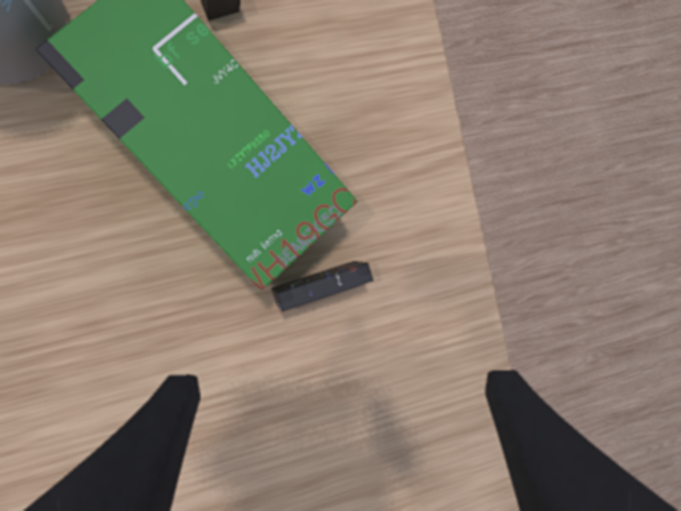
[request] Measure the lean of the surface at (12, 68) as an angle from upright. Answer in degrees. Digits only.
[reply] 0
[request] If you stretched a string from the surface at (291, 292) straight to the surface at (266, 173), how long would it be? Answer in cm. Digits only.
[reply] 6.7
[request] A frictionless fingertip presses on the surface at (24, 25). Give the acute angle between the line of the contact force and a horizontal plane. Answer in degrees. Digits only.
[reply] 0
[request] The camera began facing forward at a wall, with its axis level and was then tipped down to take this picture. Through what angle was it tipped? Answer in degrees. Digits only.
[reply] 78
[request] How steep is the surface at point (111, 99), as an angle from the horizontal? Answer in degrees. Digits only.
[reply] 0
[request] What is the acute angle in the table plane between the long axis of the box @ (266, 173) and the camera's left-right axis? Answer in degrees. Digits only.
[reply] 48
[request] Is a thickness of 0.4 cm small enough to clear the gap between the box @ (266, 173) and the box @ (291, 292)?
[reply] yes
